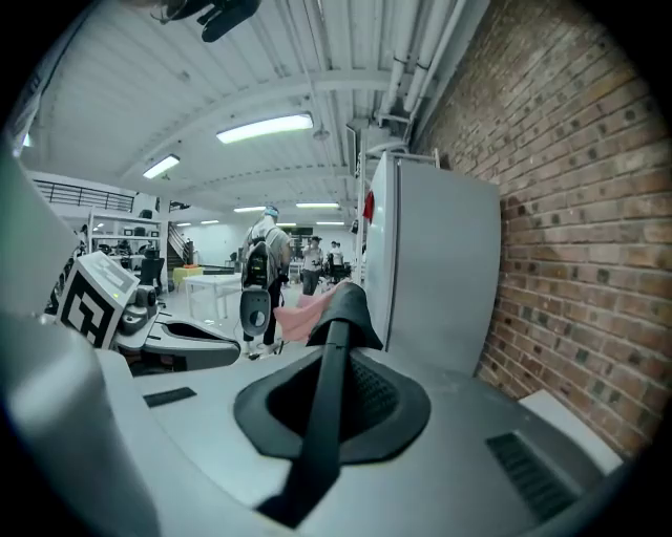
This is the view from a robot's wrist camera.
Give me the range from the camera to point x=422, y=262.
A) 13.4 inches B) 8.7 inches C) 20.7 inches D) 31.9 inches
C) 20.7 inches
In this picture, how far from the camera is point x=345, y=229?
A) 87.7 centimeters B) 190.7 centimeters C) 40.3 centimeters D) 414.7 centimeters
D) 414.7 centimeters
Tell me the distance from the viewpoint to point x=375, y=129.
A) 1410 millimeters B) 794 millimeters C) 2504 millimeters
A) 1410 millimeters
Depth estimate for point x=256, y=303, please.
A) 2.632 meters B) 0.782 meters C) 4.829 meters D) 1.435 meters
D) 1.435 meters
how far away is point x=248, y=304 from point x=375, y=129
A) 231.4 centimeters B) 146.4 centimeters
A) 231.4 centimeters
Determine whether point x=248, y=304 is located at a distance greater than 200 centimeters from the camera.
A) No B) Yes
A) No
